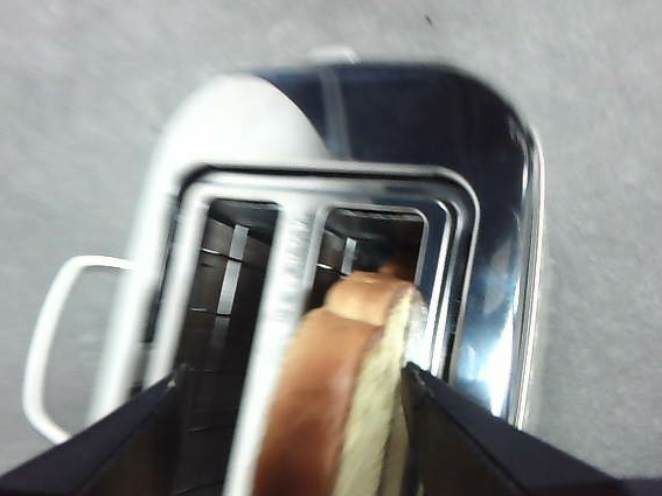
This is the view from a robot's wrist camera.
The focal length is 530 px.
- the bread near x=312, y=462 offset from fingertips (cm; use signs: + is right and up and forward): 0.2, -0.9, -1.0
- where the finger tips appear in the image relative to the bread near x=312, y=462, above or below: above
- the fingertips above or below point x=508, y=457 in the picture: above
